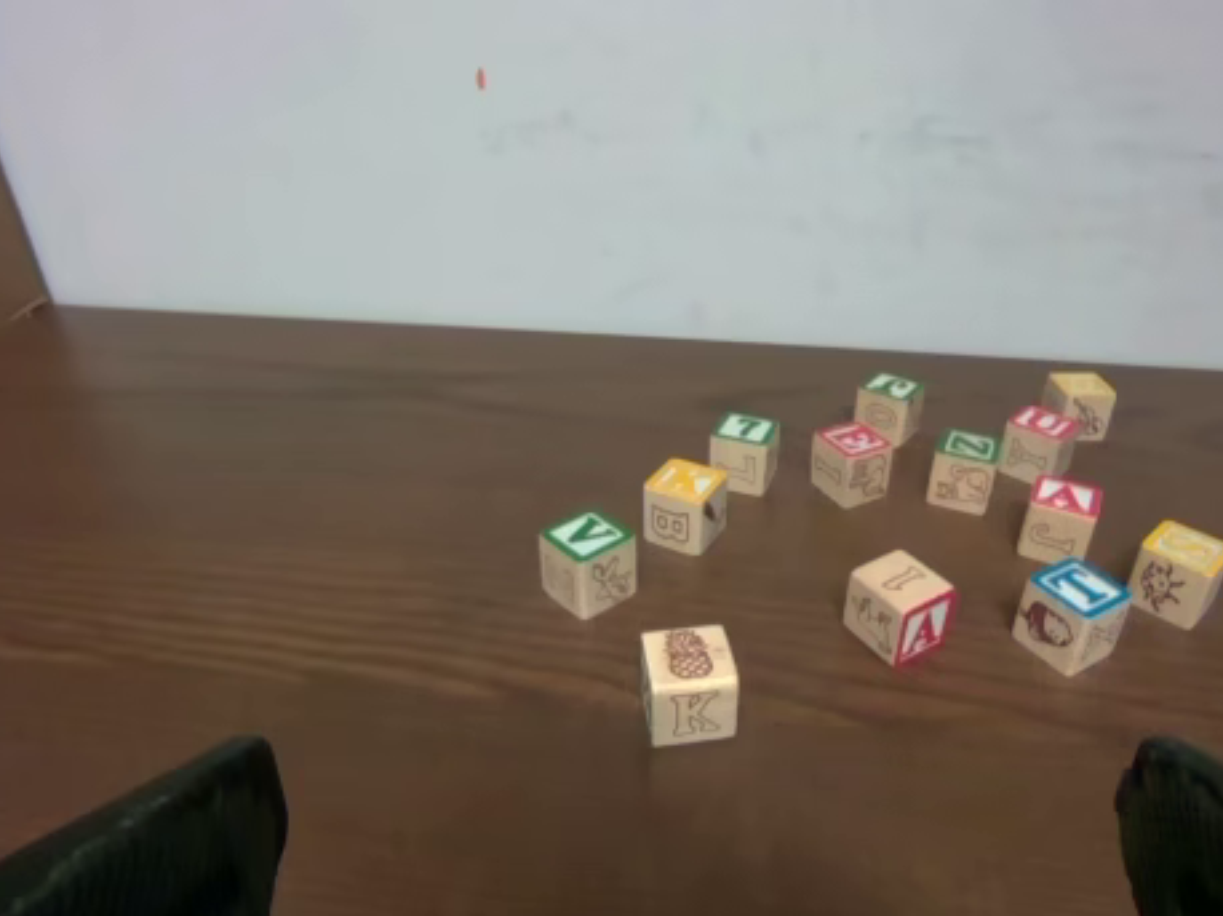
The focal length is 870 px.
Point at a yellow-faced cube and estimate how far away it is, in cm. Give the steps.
Location: (684, 484)
Opposite edges: (684, 460), (684, 551)
Size in pixels = 551 - 460 = 91 px
Physical size ~ 4.2 cm
Distance from the camera = focal length * physical size / size in pixels = 870 * 4.2 / 91 = 40.2 cm
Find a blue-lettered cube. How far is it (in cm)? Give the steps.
Location: (1072, 615)
Opposite edges: (1027, 589), (1116, 643)
Size in pixels = sqrt((1116 - 1027)**2 + (643 - 589)**2) = 104 px
Physical size ~ 4.1 cm
Distance from the camera = focal length * physical size / size in pixels = 870 * 4.1 / 104 = 34.3 cm
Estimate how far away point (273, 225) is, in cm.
61.3
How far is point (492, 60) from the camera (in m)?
0.543
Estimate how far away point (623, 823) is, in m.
0.282
